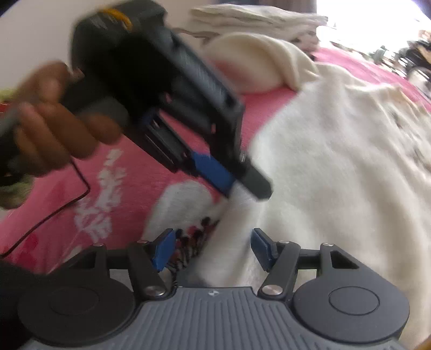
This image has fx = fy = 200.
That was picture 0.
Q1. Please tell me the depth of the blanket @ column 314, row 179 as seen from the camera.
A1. Looks like 206 mm.

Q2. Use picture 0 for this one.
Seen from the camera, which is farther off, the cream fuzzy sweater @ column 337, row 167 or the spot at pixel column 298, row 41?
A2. The spot at pixel column 298, row 41, by depth.

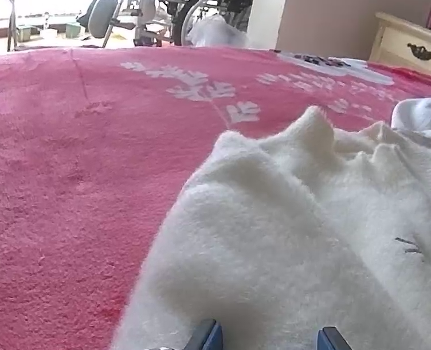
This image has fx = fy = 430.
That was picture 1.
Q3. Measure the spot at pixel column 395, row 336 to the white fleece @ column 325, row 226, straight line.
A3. About 70 mm, straight-line.

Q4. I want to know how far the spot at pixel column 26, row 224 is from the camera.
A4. The camera is 226 mm from the spot at pixel column 26, row 224.

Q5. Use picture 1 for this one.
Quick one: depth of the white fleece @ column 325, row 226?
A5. Looks like 210 mm.

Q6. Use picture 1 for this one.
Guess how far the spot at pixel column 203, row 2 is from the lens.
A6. That's 1882 mm.

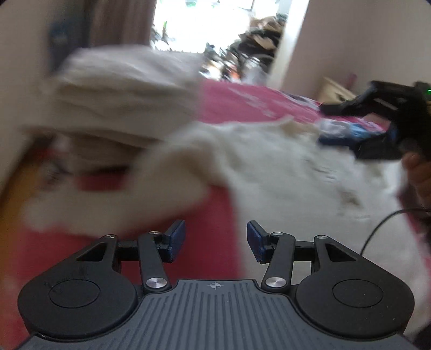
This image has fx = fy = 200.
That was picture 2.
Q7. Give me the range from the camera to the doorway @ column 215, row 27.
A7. Its depth is about 2462 mm.

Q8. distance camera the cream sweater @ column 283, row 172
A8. 358 mm.

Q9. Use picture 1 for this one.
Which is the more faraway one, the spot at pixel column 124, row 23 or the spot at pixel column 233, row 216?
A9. The spot at pixel column 124, row 23, I'd say.

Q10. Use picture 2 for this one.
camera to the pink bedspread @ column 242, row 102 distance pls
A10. 581 mm or so.

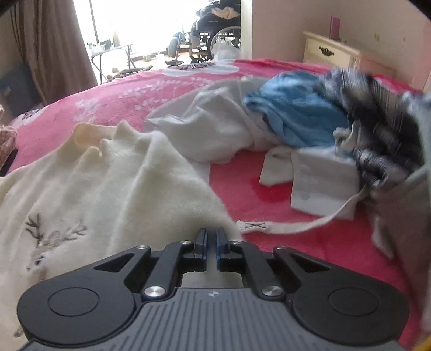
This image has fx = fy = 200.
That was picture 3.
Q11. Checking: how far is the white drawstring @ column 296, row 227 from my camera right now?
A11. Approximately 174 mm.

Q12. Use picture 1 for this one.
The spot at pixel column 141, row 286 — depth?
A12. Around 170 mm.

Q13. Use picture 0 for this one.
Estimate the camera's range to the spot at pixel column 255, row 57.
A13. Estimated at 276 mm.

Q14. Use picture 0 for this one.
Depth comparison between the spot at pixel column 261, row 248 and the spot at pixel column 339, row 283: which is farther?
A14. The spot at pixel column 261, row 248, by depth.

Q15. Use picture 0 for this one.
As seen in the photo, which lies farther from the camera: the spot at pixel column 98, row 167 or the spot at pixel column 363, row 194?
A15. It's the spot at pixel column 98, row 167.

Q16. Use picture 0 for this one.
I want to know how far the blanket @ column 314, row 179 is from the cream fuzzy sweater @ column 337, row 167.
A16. roughly 40 mm

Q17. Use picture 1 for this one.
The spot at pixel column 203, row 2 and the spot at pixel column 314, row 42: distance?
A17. Approximately 574 mm.

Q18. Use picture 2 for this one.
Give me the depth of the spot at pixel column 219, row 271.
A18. That's 210 mm.

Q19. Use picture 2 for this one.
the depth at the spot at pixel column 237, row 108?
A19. Somewhere near 545 mm.

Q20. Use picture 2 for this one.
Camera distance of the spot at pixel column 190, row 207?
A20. The depth is 265 mm.

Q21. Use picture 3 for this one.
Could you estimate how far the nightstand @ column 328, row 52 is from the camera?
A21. It's roughly 843 mm from the lens.

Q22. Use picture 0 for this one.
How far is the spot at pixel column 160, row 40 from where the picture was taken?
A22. Around 78 mm.

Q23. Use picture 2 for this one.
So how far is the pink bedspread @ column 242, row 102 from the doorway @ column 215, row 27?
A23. Straight line: 2782 mm.

